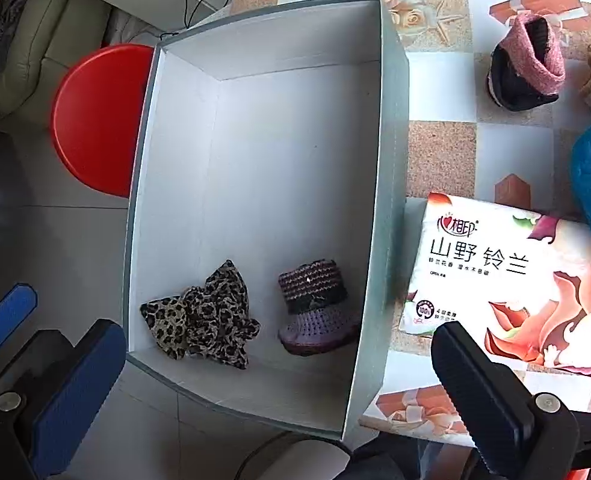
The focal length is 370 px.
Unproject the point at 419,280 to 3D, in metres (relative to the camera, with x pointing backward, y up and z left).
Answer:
(-0.221, -0.025, -0.077)

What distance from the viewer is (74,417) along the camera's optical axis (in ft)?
0.233

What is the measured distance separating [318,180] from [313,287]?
97 millimetres

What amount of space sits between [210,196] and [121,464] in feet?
5.176

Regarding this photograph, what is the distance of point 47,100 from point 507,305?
1.483m

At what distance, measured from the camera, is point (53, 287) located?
59.29 inches

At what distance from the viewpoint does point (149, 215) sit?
302 mm

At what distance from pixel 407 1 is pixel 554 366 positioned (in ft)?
1.037

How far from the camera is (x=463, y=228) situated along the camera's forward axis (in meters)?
0.208

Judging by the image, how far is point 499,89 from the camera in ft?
0.727

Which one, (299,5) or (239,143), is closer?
(299,5)

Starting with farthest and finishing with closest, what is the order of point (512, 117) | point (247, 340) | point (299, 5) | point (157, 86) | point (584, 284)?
point (247, 340) → point (157, 86) → point (512, 117) → point (299, 5) → point (584, 284)

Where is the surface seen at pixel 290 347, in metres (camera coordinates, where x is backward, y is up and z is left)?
(-0.271, -0.081, 0.003)

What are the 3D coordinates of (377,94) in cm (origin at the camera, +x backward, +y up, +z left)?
(-29.1, 12.2, -7.0)

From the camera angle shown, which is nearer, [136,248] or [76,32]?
[136,248]

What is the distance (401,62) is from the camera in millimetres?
248

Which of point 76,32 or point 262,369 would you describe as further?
point 76,32

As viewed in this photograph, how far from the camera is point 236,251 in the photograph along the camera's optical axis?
352 millimetres

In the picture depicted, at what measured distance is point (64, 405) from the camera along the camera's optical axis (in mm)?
67

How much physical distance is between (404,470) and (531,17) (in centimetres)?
51.6

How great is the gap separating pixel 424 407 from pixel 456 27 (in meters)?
0.319

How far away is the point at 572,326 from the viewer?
17.3 cm

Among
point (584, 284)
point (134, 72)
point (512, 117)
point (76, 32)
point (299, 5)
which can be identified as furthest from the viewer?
point (76, 32)
